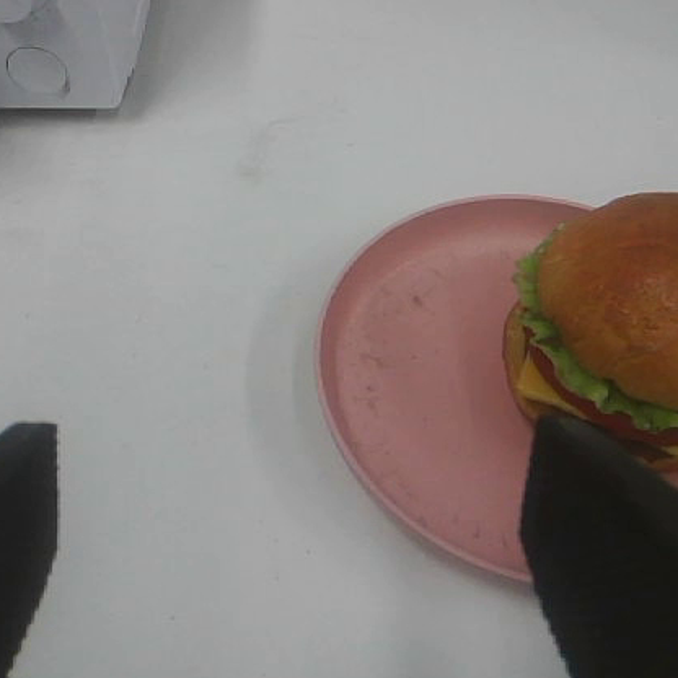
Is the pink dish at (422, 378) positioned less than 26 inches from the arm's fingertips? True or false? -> True
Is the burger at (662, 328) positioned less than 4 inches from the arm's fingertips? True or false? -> False
